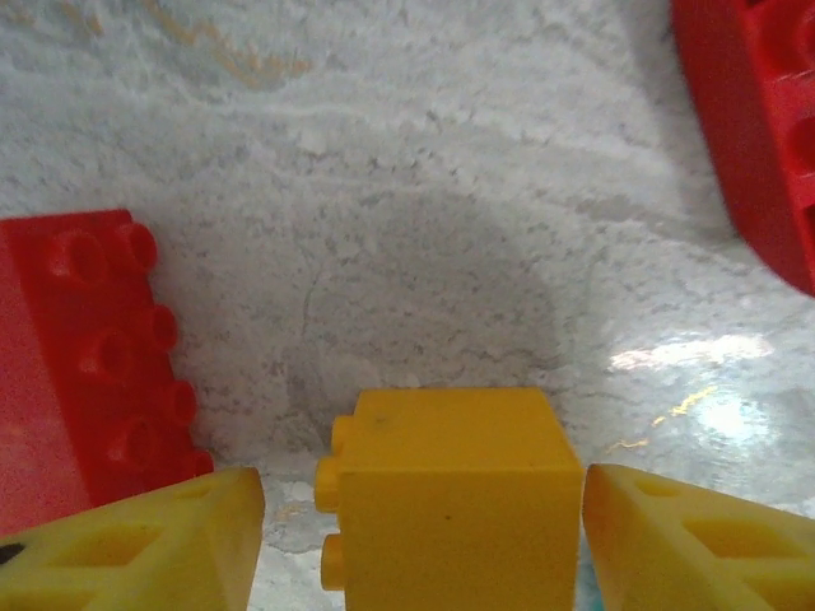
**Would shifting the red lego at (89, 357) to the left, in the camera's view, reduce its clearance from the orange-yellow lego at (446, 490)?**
No.

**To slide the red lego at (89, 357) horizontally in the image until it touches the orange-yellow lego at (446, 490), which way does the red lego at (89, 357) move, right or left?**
Right.

